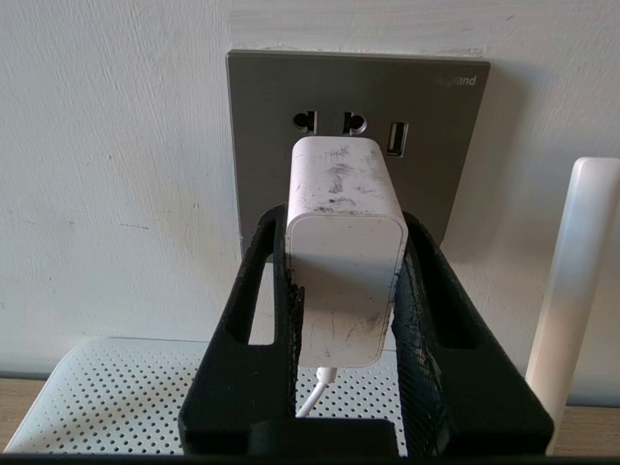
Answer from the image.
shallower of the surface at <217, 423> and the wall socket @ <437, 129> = surface at <217, 423>
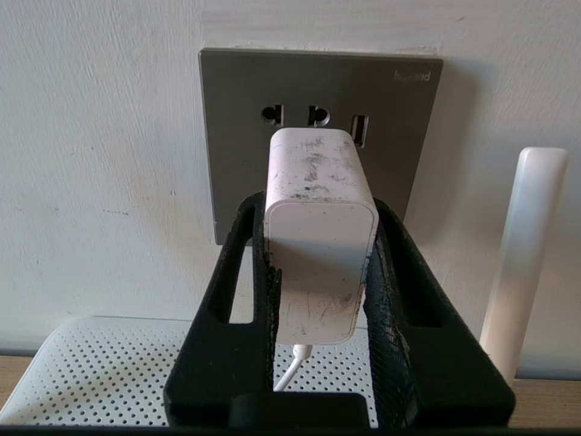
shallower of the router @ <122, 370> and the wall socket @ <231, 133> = wall socket
